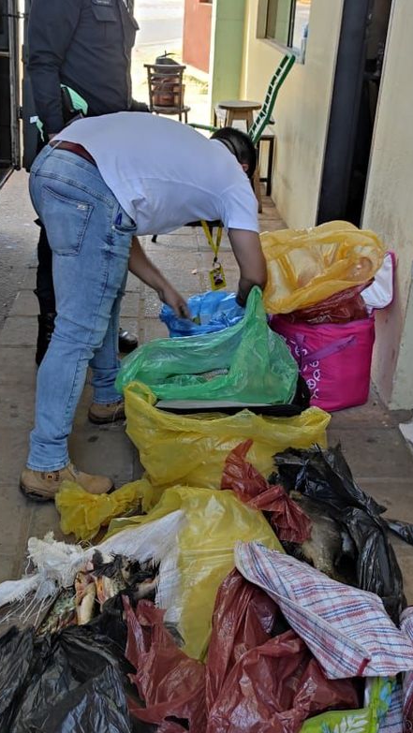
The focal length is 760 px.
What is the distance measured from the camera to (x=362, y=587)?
208cm

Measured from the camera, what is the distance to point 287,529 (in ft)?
7.09

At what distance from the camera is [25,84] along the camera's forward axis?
4618 mm

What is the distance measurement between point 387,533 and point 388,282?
119 cm

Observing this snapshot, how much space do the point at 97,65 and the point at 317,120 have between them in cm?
213

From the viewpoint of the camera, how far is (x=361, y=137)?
4.67 m

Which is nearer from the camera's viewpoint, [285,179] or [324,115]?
[324,115]

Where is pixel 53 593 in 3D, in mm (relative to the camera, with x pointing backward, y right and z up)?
(-2216, -435, -644)

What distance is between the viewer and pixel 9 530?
2.54 m

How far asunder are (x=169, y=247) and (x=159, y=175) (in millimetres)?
3144

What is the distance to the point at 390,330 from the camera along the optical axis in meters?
3.32

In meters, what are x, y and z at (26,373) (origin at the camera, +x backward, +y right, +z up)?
(-3.56, -0.84, -0.03)

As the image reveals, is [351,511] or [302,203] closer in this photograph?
[351,511]

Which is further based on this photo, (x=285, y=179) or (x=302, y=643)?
(x=285, y=179)

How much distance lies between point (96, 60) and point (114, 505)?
1.83 m

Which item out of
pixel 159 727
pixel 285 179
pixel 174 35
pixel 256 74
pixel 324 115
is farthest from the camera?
pixel 174 35

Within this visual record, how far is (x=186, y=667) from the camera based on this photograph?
1774 millimetres

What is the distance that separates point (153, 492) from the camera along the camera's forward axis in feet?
8.32

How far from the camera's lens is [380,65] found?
434 cm

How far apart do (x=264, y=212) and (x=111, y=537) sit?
447cm

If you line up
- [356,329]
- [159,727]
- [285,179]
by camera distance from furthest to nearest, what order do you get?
[285,179] > [356,329] > [159,727]

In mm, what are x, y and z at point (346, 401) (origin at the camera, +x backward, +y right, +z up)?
(-3324, 606, -148)

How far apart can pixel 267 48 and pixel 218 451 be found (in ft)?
18.8
